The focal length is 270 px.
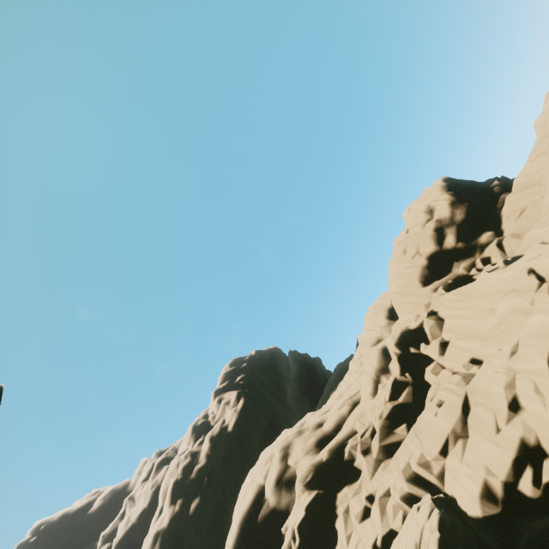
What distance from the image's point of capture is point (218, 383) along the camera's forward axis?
57062 mm

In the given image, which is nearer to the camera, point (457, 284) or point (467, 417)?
point (467, 417)

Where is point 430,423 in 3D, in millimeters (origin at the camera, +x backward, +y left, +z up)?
(-14961, -8486, -8112)

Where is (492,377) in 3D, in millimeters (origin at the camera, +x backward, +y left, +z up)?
(-11953, -9506, -4464)

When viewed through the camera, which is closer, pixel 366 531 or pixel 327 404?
pixel 366 531

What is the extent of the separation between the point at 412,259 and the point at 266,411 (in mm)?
34747

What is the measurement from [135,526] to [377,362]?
200 ft

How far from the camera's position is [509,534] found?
34.1ft

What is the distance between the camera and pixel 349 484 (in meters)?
19.0

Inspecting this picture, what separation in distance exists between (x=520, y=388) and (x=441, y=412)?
15.2ft

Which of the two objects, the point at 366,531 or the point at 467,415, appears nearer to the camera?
the point at 467,415

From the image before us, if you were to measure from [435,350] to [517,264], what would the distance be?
732 cm

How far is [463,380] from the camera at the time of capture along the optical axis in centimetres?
1439

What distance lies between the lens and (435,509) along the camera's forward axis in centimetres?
1084

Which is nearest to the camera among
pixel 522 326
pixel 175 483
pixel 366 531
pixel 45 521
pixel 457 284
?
pixel 522 326

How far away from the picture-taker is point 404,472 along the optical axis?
47.4ft

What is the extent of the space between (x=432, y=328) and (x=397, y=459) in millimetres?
8510

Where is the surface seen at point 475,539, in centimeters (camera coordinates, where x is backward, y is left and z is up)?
(-1128, -827, -1088)

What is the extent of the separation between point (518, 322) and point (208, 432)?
152ft

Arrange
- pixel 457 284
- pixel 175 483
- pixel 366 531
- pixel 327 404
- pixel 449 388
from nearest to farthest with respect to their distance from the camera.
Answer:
pixel 449 388 < pixel 366 531 < pixel 457 284 < pixel 327 404 < pixel 175 483

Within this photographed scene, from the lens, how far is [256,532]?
22500 mm

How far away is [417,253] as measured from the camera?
25.4 meters

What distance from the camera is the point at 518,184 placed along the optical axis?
20719 millimetres
